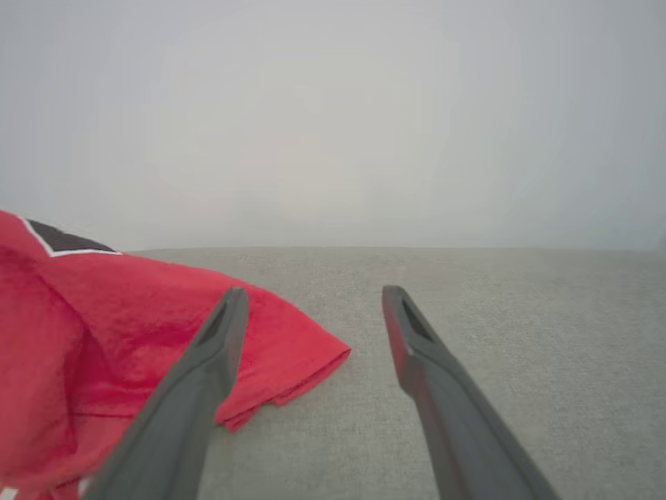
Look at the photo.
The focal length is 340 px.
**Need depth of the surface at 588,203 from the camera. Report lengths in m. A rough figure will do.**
Approximately 0.59 m.

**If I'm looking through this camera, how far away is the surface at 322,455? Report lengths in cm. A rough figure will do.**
Approximately 21 cm.

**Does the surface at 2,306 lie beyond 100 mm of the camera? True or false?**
True.

